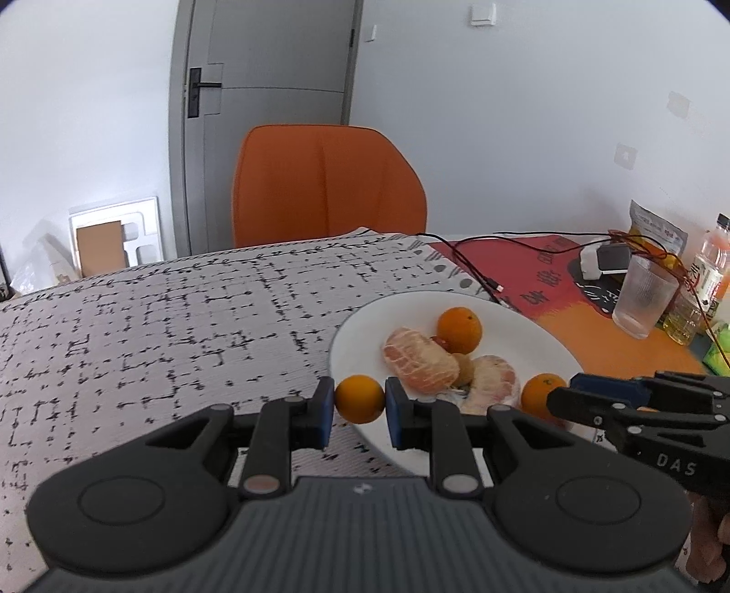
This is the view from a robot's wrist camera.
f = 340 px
Which is the closer of the two, the point at x=411, y=352 or the point at x=327, y=99? Answer: The point at x=411, y=352.
What distance is the point at x=399, y=230 from the camera at, in inches? Answer: Approximately 31.3 inches.
Is the point at x=562, y=75 more remote from the camera than the point at x=600, y=371? (Y/N) Answer: Y.
Distance to the point at x=81, y=270 exceeds distance to the point at x=208, y=273 by how much, in inches? Answer: Approximately 31.8 inches.
distance from the point at x=208, y=273 to the point at x=327, y=99, in inches? Answer: Approximately 57.7 inches.
